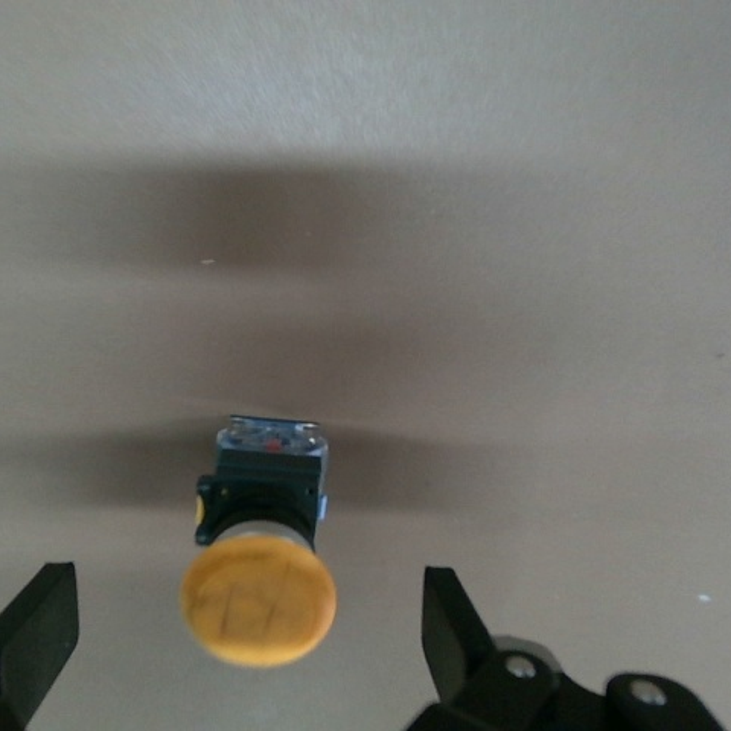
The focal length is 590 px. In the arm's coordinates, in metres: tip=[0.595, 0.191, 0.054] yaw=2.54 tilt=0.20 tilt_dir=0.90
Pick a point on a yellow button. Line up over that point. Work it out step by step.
Yellow button: pixel (258, 606)
Spot straight below the gripper: (255, 582)
Gap right in the picture ~ 0.002 m
Gap up in the picture ~ 0.011 m, ignoring height (the point only appears below the landing spot because of the viewpoint)
Picture right, in the arm's axes = (cos(yaw), sin(yaw)) = (cos(2.54), sin(2.54)) = (-0.824, 0.566)
Picture up, in the arm's axes = (-sin(yaw), cos(yaw)) = (-0.566, -0.824)
Move = gap right * picture right + gap up * picture up = 0.002 * (-0.824, 0.566) + 0.011 * (-0.566, -0.824) = (-0.008, -0.008) m
New position = tip + move = (0.595, 0.191) + (-0.008, -0.008) = (0.587, 0.183) m
Length of the move = sqrt((-0.008)**2 + (-0.008)**2) = 0.011 m
Lined up before the move (within 0.02 m)? 0.011 < 0.02, so yes
